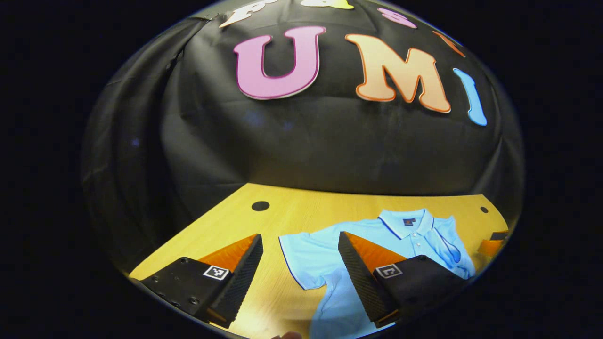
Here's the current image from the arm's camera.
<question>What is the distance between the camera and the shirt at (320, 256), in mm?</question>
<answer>222mm.</answer>
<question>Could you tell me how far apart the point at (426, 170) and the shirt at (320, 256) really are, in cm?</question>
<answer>43.5cm</answer>
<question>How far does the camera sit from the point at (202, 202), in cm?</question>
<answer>Approximately 57.5cm.</answer>
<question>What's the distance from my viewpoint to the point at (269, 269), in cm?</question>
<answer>Its depth is about 19.6cm.</answer>
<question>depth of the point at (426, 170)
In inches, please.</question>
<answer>I'd estimate 14.5in.</answer>
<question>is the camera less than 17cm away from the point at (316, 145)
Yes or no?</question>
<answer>No</answer>
